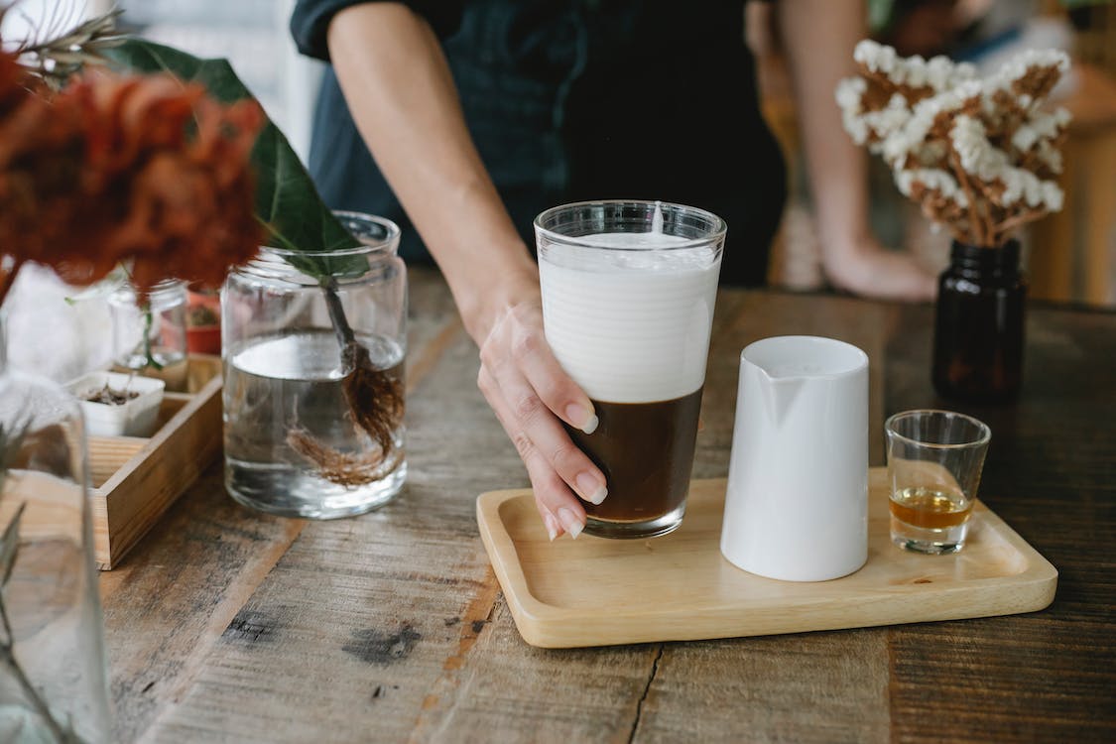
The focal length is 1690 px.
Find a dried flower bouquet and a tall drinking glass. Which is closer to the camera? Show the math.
Dried flower bouquet: pixel (962, 136), depth ≈ 90.5 cm
Tall drinking glass: pixel (632, 345), depth ≈ 73.0 cm
Depths: 73.0 < 90.5
Closer to the camera: tall drinking glass
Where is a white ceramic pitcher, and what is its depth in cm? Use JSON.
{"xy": [800, 460], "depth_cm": 74.1}
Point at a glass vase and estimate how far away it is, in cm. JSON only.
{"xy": [317, 376], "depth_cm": 81.5}
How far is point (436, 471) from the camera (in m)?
0.878
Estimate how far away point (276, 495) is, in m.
0.825
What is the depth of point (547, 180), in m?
1.171
